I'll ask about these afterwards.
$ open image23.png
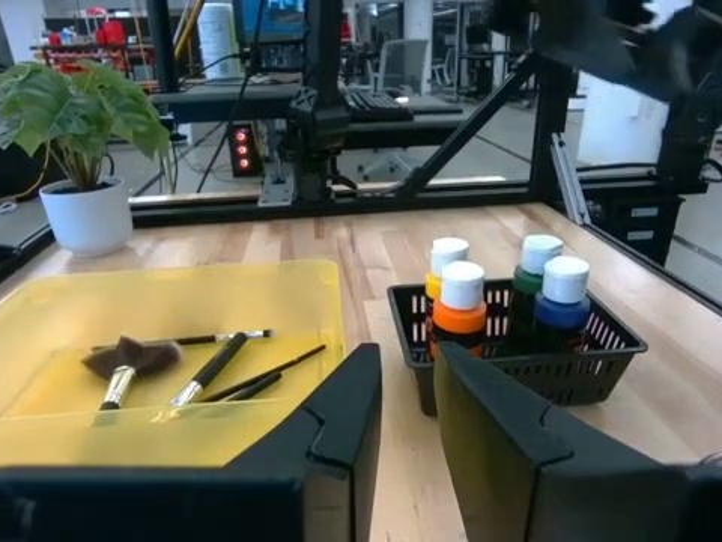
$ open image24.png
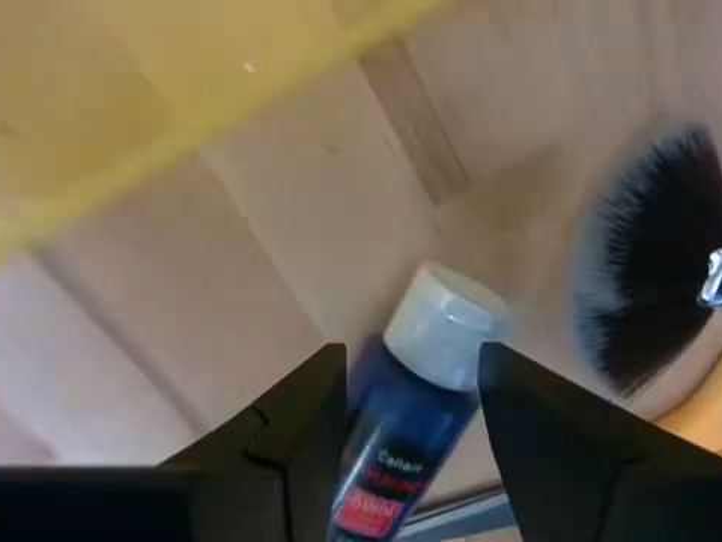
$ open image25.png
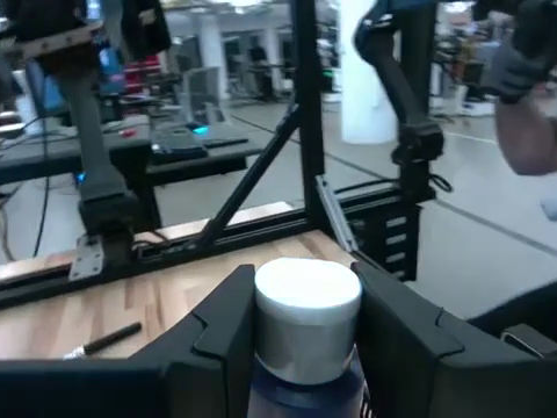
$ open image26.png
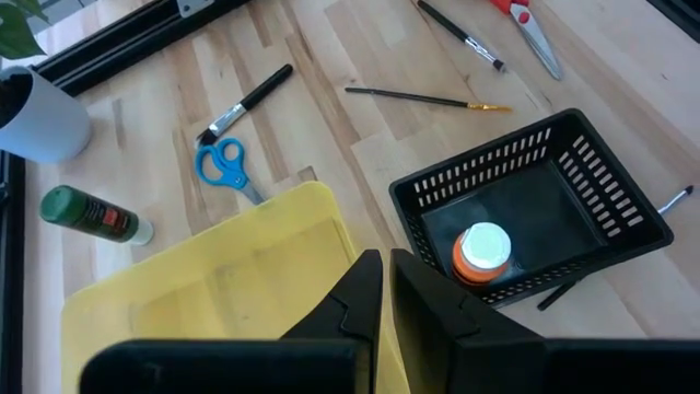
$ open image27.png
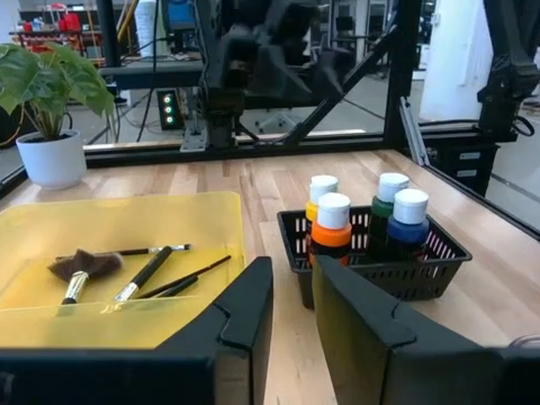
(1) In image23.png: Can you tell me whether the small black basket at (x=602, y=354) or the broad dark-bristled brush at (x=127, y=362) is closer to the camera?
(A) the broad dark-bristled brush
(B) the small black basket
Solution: B
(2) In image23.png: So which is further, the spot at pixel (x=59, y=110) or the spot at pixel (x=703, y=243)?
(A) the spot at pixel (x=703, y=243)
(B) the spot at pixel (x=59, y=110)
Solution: A
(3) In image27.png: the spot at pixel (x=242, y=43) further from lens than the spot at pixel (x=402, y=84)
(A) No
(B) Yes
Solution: A
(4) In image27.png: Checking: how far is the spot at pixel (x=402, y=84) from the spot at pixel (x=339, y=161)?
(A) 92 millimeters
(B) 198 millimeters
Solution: B
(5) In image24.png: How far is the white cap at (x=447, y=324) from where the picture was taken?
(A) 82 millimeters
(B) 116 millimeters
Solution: B
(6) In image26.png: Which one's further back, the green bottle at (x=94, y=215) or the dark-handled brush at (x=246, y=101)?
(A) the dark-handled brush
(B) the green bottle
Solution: A
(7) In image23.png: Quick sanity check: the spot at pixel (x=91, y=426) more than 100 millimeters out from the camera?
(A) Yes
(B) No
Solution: A
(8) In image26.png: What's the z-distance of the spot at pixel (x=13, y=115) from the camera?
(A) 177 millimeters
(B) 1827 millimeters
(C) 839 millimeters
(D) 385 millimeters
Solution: D
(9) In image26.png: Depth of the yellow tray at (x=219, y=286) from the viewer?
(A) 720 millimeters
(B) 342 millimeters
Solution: B
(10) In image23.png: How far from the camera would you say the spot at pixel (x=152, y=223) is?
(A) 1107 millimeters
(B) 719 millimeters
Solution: B
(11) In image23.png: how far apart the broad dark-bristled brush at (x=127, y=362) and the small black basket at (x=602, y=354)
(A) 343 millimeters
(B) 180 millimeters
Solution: A
